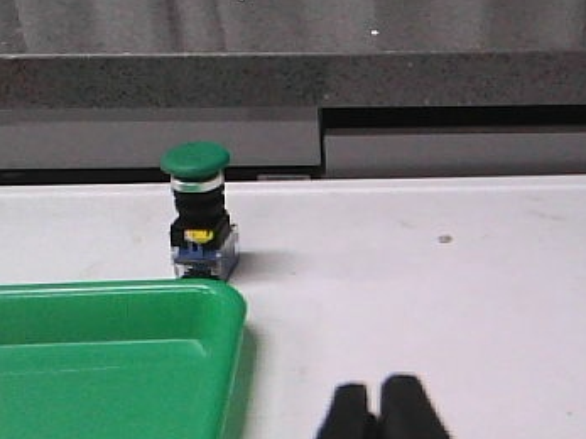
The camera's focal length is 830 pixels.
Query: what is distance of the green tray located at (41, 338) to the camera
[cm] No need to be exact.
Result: 45 centimetres.
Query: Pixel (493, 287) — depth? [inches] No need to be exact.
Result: 19 inches.
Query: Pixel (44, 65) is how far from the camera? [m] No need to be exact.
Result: 0.58 metres.
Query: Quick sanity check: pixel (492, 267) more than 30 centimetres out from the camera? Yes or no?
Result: Yes.
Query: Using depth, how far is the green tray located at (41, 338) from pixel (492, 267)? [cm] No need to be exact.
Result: 25 centimetres.
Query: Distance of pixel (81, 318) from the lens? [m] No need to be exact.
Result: 0.44 metres.
